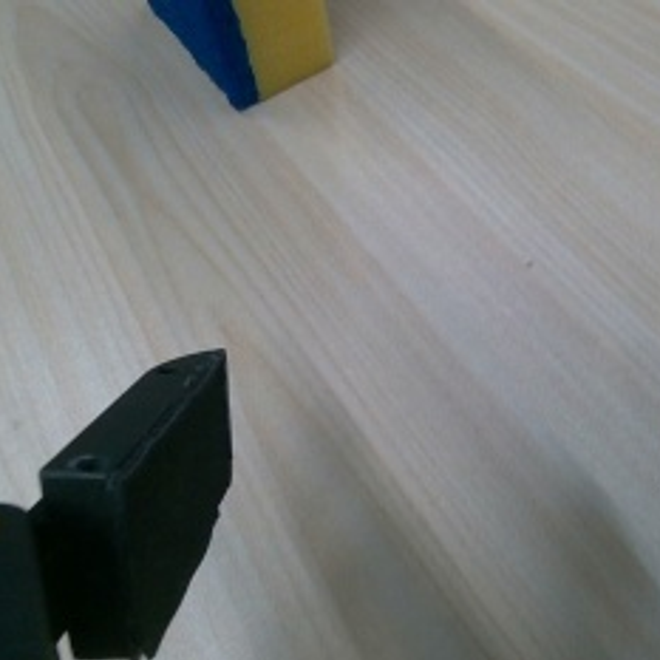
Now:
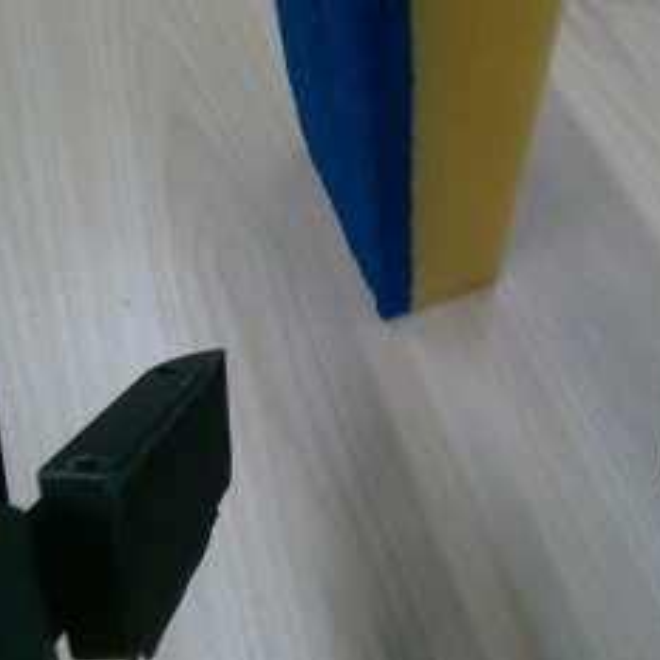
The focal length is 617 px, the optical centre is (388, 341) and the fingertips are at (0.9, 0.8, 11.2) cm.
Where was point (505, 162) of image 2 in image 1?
out of view
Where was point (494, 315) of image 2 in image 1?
[338, 89]
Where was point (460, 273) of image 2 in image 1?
[297, 64]
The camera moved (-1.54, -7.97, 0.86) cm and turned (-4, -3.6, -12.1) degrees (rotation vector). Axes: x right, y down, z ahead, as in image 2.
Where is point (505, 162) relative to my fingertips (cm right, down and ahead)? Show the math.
Match in image 1: out of view, so can't triangulate
Depth ≈ 12.4 cm
Right of the camera = (x − centre x) × depth / focal length = (505 − 388) × 12.4 / 617 = 2.4 cm
Down from the camera = (y − centre y) × depth / focal length = (162 − 341) × 12.4 / 617 = -3.6 cm
Offset = (right, down, depth) − fingertips = (2.4, -3.6, 12.4) − (0.9, 0.8, 11.2) = (1.5, -4.4, 1.2) cm
Between the fingers? no
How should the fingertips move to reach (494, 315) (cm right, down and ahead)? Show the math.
Match in image 1: (338, 89)
Lens distortion: small
Without the rotation = (338, 89) rotated by (4, 3.6, 12.1) degrees = (436, 37)
Disparity in y = 37 − 315 = -278 px
Pixels from centre = 37 − 341 = -304 px
Depth = (focal length × move down − pixels from centre × move ahead) / disparity = (617 × (-7.97) − (-304) × 0.86) / (-278) = (-4917.49 − (-261.44)) / (-278) = -4656.05 / (-278) = 16.7 cm
Right of the camera = (x − centre x) × depth / focal length = (494 − 388) × 16.7 / 617 = 2.9 cm
Down from the camera = (y − centre y) × depth / focal length = (315 − 341) × 16.7 / 617 = -0.7 cm
Offset = (right, down, depth) − fingertips = (2.9, -0.7, 16.7) − (0.9, 0.8, 11.2) = (2.0, -1.5, 5.5) cm
Between the fingers? no
